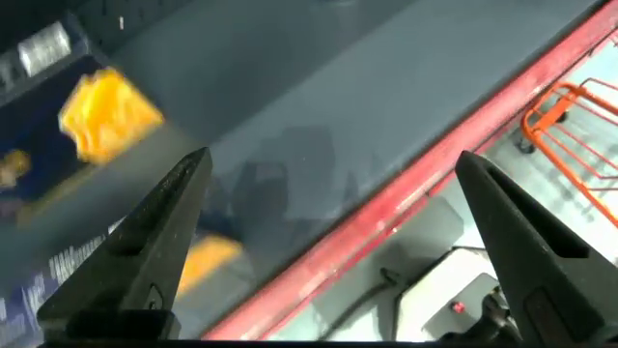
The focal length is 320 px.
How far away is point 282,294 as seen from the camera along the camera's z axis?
0.244 meters

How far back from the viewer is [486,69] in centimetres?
28.7

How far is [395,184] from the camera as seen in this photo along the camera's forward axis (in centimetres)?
26.0

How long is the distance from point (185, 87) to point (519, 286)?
0.288 metres

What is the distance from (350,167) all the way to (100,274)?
0.210 metres

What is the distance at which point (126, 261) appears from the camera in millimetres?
75

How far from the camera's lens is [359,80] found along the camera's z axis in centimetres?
28.6

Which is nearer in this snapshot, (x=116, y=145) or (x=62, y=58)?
(x=62, y=58)

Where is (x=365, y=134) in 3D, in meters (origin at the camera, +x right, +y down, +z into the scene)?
(0.049, -0.035, 0.271)

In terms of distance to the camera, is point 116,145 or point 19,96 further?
point 116,145

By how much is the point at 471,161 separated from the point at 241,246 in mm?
185

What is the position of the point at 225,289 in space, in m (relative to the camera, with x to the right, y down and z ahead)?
(-0.062, 0.086, 0.240)

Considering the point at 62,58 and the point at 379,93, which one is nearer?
the point at 62,58

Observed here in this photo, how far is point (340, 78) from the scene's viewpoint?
28.7 cm

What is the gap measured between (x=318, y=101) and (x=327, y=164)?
6.0cm

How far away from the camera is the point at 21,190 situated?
0.247m

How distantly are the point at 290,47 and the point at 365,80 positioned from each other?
3.05 inches

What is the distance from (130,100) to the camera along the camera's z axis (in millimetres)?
244

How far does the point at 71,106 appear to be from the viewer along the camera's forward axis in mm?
216

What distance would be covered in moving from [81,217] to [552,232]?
1.022 ft

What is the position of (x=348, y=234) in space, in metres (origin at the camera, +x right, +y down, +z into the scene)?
(0.032, 0.046, 0.253)
